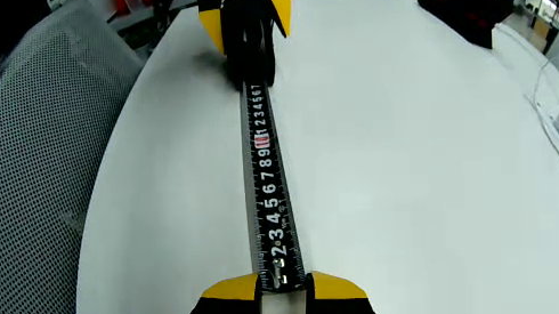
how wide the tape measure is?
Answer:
Roughly 2.5 centimetres.
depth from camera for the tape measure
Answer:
Roughly 11.6 centimetres.
